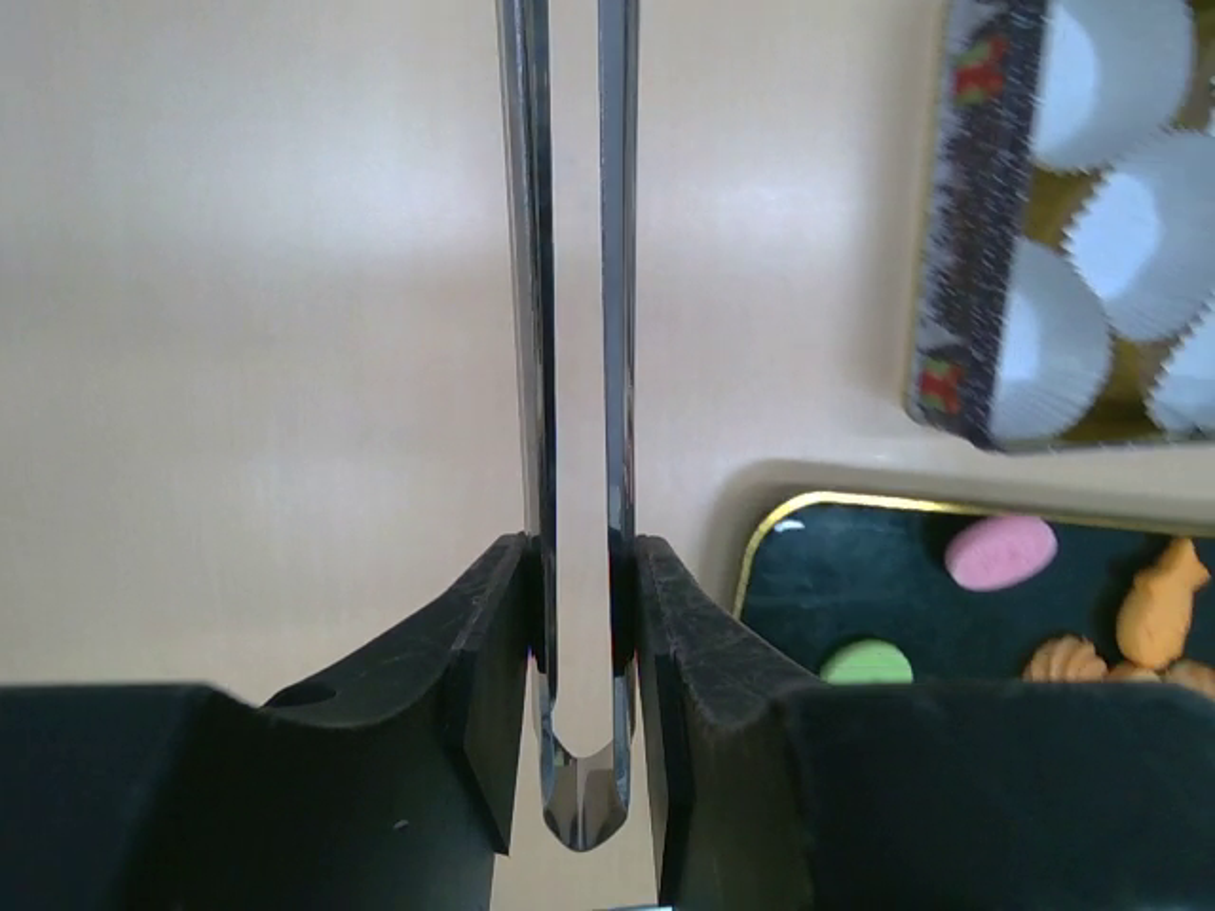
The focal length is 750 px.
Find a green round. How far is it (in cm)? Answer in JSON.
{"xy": [870, 659], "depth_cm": 33.2}
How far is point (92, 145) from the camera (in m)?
0.239
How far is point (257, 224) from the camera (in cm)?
25.3
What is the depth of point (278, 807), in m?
0.046
